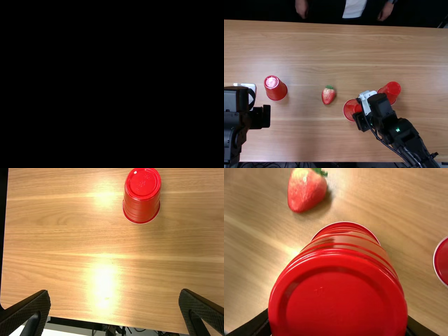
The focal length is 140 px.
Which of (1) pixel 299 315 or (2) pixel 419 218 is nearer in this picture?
(1) pixel 299 315

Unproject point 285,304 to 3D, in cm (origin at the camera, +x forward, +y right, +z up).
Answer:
(6.3, -2.2, -2.4)

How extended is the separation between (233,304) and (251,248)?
10.7 centimetres

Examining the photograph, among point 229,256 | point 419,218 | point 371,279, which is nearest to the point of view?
point 371,279

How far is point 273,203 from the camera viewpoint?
25.6cm

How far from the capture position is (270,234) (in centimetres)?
25.1

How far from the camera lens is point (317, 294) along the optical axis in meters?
0.06

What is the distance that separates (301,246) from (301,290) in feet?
0.62

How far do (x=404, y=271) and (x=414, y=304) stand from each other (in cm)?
5.3

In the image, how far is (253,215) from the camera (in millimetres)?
259

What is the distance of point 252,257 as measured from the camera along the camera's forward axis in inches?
9.89

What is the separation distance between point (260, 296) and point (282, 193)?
0.20 meters

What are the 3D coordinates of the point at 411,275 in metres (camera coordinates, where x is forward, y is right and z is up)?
(0.218, 0.125, -0.037)

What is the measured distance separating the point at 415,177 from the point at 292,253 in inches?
9.89

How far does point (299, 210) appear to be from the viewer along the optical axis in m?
0.22

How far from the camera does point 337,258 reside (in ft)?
0.18

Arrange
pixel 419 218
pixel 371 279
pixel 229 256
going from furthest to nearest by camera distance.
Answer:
pixel 229 256
pixel 419 218
pixel 371 279

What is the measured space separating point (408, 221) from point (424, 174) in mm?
87

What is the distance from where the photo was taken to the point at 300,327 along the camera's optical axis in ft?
0.21

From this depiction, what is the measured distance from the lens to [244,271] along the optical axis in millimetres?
251

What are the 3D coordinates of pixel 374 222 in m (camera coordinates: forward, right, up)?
(0.232, 0.069, 0.052)

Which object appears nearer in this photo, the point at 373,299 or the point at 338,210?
the point at 373,299
